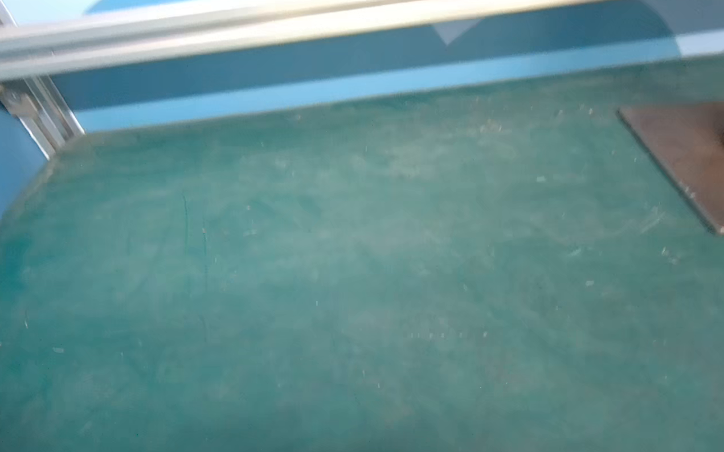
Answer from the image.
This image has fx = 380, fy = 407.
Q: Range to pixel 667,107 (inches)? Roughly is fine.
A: Seen from the camera, pixel 667,107 lies at a depth of 13 in.
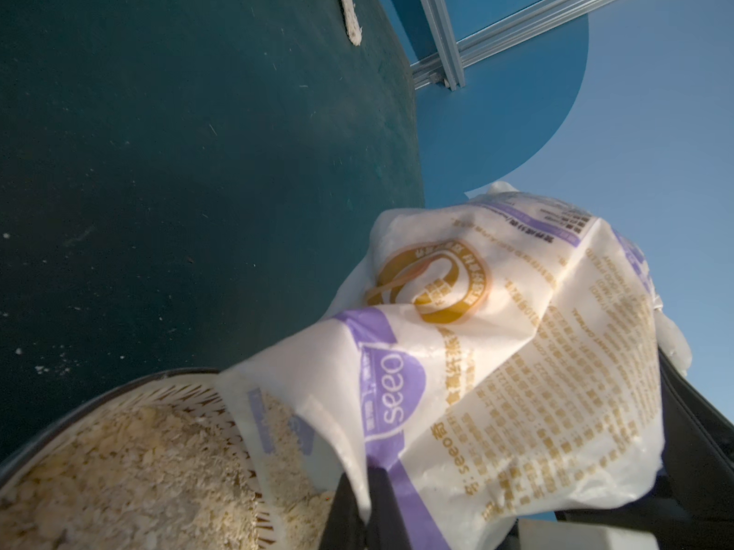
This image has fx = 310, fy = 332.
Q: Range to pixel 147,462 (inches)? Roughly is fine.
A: Seen from the camera, pixel 147,462 lies at a depth of 4 in.
